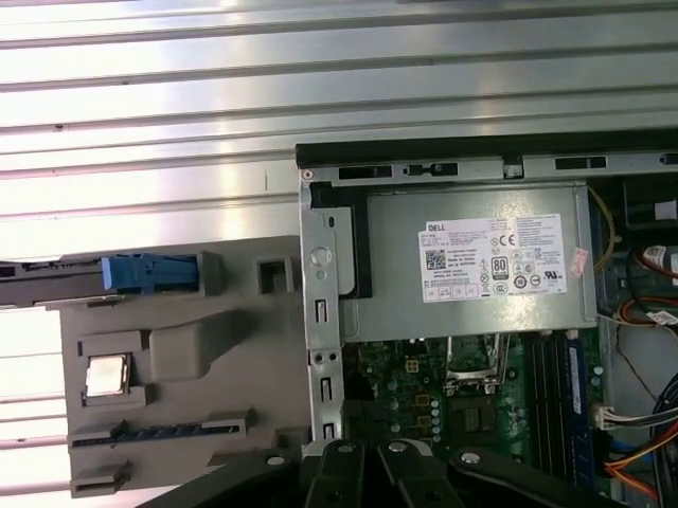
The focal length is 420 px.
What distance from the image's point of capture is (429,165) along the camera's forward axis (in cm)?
21.3

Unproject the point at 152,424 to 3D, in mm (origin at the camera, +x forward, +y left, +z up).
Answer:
(361, 160, -144)

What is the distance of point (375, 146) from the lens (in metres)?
0.211

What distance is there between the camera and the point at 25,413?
14.49 inches

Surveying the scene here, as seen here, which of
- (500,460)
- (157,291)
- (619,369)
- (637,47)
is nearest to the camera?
(500,460)

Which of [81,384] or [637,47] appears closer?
[81,384]

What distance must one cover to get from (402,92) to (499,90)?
9.2 cm

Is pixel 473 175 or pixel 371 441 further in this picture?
pixel 473 175

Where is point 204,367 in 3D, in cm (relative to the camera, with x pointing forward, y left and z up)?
(23.3, 7.3, -6.1)

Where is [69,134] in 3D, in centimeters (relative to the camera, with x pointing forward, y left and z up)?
(38.0, 24.4, 11.3)

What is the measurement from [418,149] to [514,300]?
94mm

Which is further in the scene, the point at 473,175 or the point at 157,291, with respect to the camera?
the point at 157,291

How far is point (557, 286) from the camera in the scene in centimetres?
22.2

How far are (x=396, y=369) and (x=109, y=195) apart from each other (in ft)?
0.978

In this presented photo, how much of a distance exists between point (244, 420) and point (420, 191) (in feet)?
0.786

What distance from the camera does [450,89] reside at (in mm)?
390

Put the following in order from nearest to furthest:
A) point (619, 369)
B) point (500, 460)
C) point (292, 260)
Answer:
point (500, 460) → point (292, 260) → point (619, 369)

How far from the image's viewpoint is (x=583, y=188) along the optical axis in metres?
0.224

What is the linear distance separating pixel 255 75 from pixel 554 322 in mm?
323

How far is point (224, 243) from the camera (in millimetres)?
373

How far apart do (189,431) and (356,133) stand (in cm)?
29.7

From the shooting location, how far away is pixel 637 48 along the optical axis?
1.301ft

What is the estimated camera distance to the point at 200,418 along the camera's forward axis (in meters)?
0.363
